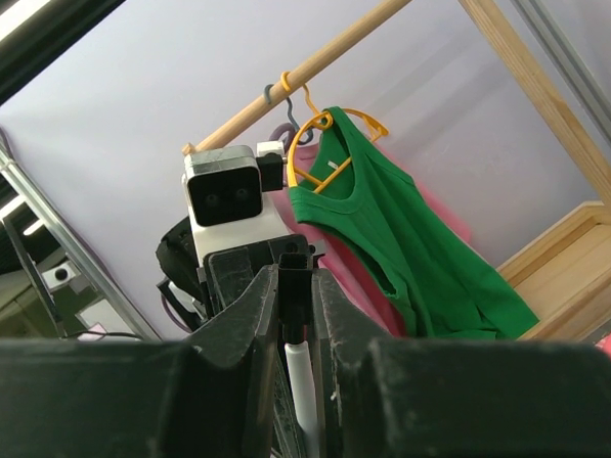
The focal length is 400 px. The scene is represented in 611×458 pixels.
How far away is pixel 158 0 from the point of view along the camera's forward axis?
2.553ft

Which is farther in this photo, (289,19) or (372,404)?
(289,19)

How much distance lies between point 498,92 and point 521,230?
0.29 metres

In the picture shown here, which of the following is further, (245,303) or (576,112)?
(576,112)

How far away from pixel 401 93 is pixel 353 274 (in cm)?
43.8

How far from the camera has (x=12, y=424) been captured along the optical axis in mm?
30

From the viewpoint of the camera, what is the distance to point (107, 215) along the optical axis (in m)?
0.82

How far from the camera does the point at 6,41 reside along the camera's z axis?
1809mm

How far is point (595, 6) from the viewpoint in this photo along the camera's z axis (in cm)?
69.8

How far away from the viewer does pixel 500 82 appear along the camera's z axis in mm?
816

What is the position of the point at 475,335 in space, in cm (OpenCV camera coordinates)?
(27.8, 17.5, 65.8)

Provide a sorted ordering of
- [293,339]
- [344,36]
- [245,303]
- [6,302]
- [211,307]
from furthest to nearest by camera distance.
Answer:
1. [6,302]
2. [344,36]
3. [211,307]
4. [293,339]
5. [245,303]

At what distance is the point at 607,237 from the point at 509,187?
0.638 feet

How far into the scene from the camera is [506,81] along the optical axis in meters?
0.82

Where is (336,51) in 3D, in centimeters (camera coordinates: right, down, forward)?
(4.8, -28.0, 63.1)

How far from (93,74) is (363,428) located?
0.92m

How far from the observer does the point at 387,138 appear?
0.82 m

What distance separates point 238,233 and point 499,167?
744mm

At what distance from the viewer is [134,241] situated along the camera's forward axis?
2.696 ft

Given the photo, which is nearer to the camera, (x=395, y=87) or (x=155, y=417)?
(x=155, y=417)

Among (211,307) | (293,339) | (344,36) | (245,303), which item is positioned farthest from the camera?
(344,36)

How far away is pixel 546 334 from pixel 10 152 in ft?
3.33

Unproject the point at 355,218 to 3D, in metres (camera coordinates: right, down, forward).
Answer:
(0.070, -0.015, 0.567)
